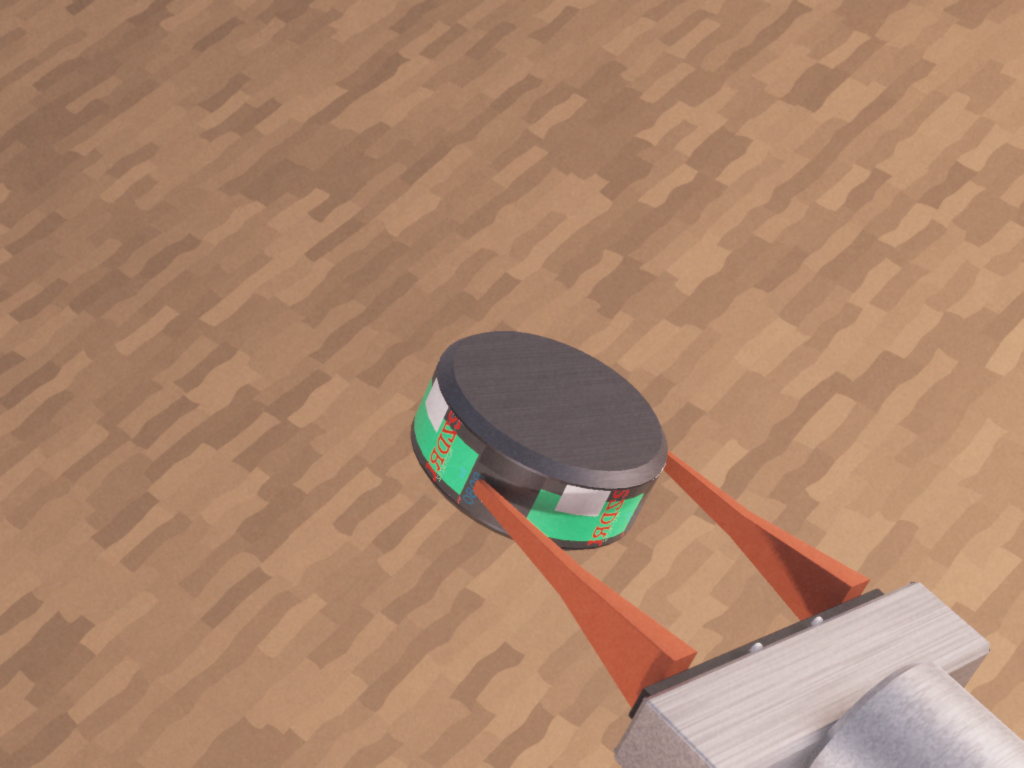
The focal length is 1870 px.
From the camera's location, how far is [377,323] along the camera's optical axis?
2.389 m

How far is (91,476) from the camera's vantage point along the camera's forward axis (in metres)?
2.275

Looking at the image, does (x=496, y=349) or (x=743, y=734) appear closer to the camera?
(x=743, y=734)

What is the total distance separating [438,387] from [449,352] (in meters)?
0.019

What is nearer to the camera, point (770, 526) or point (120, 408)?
point (770, 526)

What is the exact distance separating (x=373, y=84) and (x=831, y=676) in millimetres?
2209

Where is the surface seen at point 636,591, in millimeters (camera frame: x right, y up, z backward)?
(138, -230, -2077)

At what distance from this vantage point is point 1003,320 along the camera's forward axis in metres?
2.275

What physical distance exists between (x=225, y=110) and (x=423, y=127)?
300mm

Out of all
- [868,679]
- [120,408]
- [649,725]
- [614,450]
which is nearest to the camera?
[649,725]

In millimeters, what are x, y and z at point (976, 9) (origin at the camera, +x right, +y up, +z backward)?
(660, 532, -2660)

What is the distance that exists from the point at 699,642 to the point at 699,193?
2.298 ft

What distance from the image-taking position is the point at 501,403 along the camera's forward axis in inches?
24.42

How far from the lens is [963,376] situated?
2.225 meters

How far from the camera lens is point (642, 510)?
2149mm

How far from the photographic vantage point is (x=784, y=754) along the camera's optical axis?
0.536 m

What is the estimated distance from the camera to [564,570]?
1.909 feet
